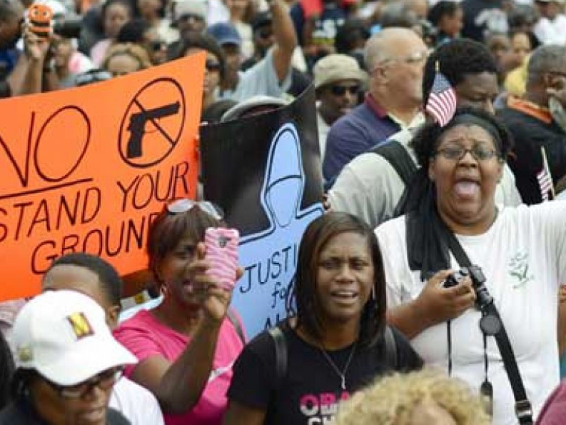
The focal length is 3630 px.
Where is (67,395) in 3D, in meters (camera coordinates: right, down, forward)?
(-0.47, 0.40, 8.01)

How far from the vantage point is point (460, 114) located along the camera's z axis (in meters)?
11.9

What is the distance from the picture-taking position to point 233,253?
10338 millimetres

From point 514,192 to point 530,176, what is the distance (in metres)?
0.64

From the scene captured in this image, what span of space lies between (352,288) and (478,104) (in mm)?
4625

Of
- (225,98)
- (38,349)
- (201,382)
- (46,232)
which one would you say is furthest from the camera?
(225,98)

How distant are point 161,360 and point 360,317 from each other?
0.58 metres

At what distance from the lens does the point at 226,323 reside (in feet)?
36.5

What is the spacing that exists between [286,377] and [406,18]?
15415mm

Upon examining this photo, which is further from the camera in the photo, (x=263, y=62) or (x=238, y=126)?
(x=263, y=62)

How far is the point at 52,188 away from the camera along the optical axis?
11.9m

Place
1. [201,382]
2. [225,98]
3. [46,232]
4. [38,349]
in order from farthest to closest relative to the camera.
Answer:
[225,98]
[46,232]
[201,382]
[38,349]

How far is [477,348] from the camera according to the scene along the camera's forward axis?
10.8 m

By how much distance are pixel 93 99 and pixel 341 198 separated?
3.70 ft

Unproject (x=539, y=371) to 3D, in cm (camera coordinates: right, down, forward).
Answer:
(77, 48, 1088)

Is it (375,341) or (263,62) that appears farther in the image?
(263,62)

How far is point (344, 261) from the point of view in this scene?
10.1m

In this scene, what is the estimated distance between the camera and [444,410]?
25.0 ft

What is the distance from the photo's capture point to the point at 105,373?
26.6 feet

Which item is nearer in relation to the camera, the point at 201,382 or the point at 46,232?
the point at 201,382

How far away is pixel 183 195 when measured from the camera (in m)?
12.4

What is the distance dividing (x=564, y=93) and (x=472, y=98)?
3.19 meters

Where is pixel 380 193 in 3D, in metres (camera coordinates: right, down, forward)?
(0.35, -0.07, 12.82)
